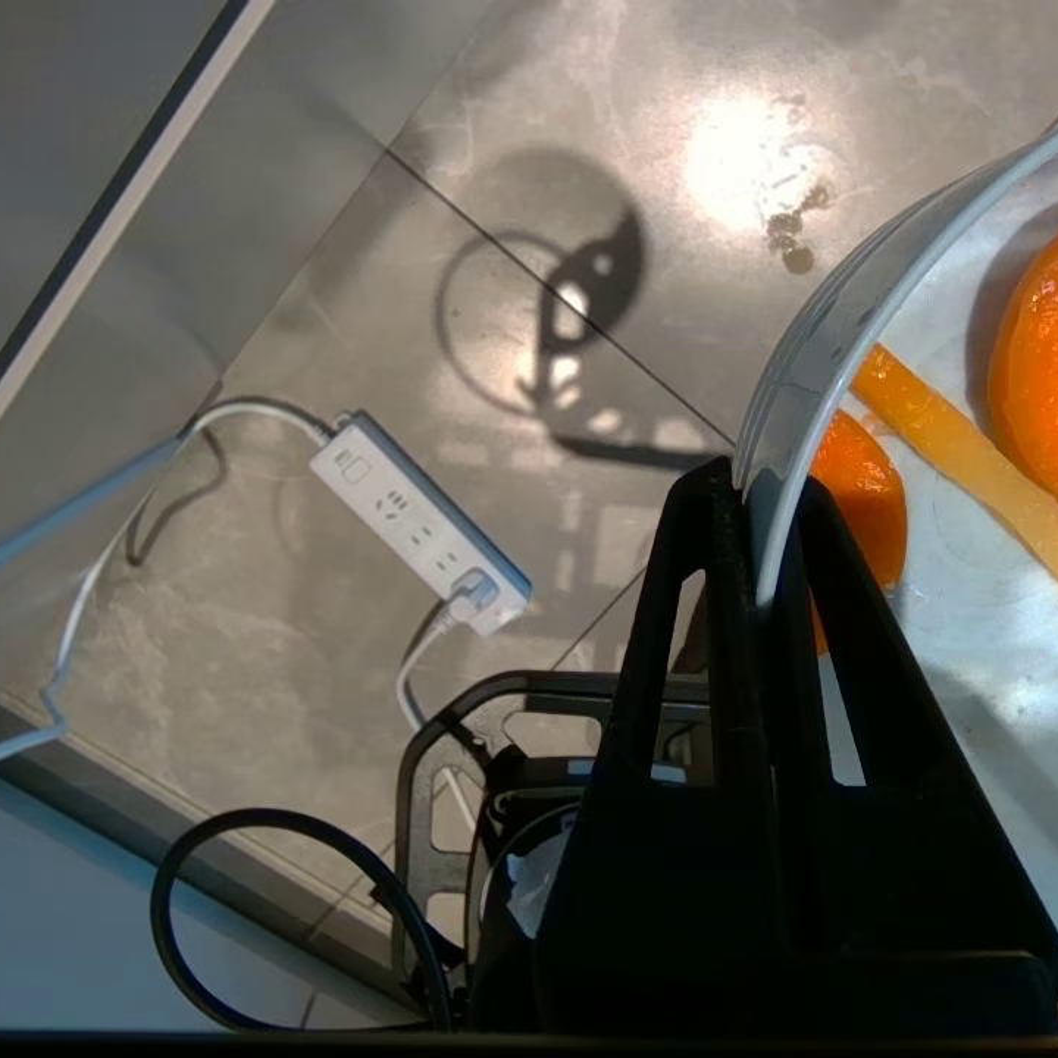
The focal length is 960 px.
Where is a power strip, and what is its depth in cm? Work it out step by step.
Position in the image: (366, 468)
Endpoints: (335, 437), (514, 617)
Size in pixels = sqrt((514 - 335)^2 + (617 - 437)^2) = 254 px
Real size: about 21.0 cm
Distance = focal length * real size / size in pixels = 960 * 21.0 / 254 = 79.4 cm
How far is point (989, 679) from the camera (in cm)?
16.1
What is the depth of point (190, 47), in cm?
29.4
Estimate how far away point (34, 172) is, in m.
0.265
